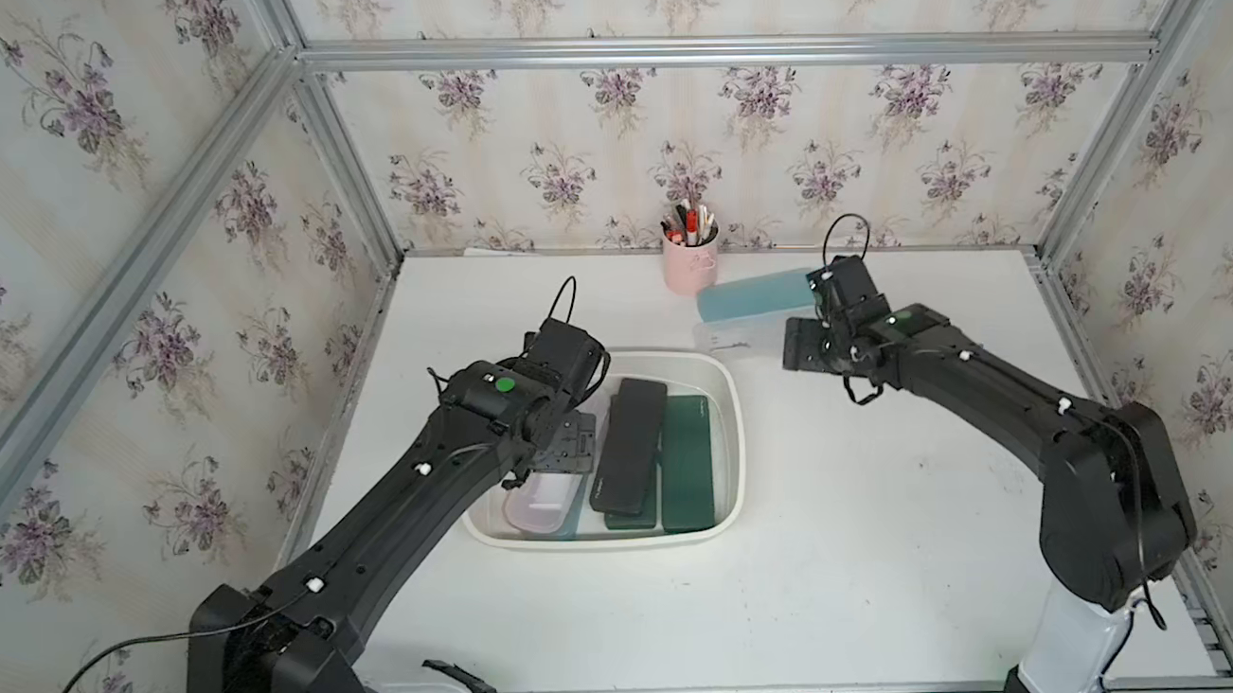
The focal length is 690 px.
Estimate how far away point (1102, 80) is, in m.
1.024
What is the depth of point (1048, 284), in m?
1.235
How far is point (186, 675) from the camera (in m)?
0.414
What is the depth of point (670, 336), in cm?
112.7
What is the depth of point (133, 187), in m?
0.712
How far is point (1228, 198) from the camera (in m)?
0.871
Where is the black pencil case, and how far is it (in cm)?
(628, 450), 92.8 cm
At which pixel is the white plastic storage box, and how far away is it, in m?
(670, 436), 0.974 m
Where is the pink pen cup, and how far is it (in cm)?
(687, 269), 111.6 cm
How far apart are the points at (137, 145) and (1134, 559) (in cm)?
98.2
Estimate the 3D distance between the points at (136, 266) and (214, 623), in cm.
44.3
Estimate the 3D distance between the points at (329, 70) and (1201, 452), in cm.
130.8
